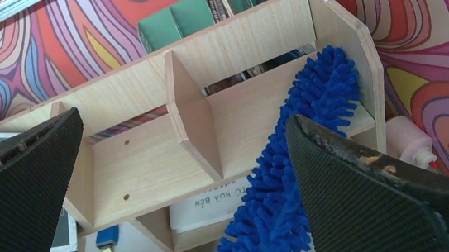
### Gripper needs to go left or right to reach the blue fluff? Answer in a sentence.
I'd say right.

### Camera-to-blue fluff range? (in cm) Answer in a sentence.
The camera is 29.3 cm from the blue fluff.

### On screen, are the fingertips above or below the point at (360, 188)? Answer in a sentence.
In the camera image, the fingertips are above the point at (360, 188).

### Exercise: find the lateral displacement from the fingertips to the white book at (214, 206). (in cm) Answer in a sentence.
That's 4.3 cm to the right.

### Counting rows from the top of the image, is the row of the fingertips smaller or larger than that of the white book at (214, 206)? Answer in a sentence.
The row number is smaller for the fingertips.

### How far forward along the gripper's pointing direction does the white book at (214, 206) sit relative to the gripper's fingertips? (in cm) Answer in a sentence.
It's 8.9 cm.

